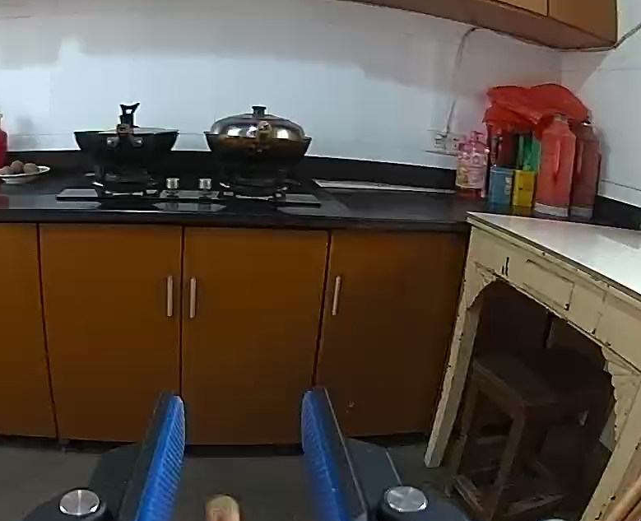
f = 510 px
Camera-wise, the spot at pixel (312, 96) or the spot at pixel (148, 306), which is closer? The spot at pixel (148, 306).
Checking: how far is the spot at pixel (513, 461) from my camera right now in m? Approx. 1.11 m.
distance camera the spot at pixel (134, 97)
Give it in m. Approx. 1.62 m.
